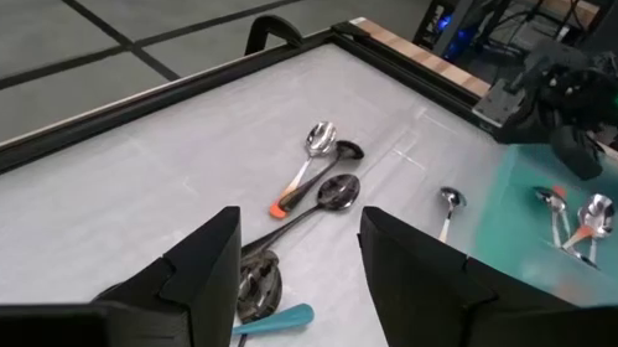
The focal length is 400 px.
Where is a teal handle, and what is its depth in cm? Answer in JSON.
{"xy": [294, 317], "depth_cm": 32.6}
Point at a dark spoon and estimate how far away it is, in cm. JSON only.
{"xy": [349, 151], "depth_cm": 51.3}
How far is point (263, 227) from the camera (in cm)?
40.2
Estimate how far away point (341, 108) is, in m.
0.60
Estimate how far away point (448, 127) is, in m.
0.63
